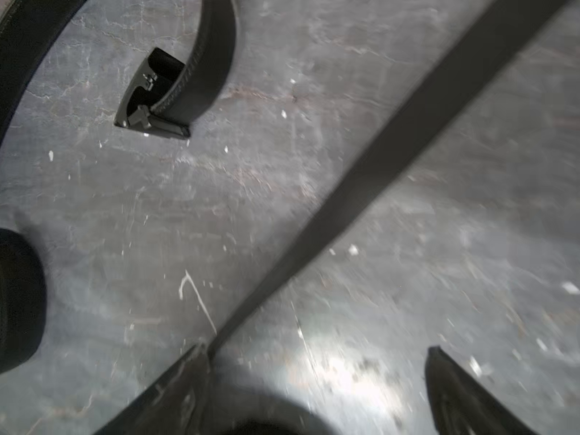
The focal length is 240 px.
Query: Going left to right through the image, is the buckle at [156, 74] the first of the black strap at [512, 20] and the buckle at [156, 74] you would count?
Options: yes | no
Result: yes
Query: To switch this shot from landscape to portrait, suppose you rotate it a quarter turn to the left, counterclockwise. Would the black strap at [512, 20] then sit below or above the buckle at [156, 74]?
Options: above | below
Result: above
